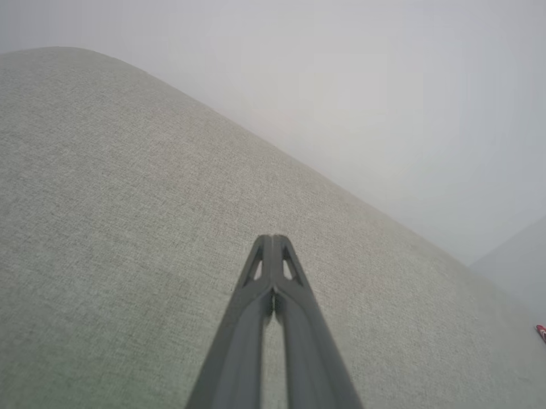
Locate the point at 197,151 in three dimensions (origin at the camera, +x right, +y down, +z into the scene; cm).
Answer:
(-8.0, -5.6, 29.5)

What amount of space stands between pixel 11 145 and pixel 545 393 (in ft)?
1.884

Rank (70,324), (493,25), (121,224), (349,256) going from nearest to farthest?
(70,324) < (121,224) < (349,256) < (493,25)

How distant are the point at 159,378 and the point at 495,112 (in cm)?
69.2

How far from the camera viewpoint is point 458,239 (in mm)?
742

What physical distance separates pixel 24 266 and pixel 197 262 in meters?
0.097

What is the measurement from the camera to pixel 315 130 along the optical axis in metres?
0.586

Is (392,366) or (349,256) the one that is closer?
(392,366)

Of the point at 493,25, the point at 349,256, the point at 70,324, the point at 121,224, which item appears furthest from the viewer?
the point at 493,25

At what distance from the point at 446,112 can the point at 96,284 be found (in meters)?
0.635

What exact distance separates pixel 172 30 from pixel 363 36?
0.343 metres

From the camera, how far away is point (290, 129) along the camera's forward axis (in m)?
0.588

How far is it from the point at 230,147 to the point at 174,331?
0.725 feet

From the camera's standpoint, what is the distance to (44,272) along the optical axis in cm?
15.1

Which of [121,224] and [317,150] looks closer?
[121,224]

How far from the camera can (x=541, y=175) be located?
0.612 metres

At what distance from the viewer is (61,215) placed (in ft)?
0.578

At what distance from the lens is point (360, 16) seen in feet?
1.506

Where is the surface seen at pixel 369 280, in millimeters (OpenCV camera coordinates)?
(97, 76, 281)

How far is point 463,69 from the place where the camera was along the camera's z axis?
0.494 meters

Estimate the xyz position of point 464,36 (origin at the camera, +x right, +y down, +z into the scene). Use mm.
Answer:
(333, -294, 460)

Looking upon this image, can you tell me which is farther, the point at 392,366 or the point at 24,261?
the point at 392,366

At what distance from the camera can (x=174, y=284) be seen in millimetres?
184
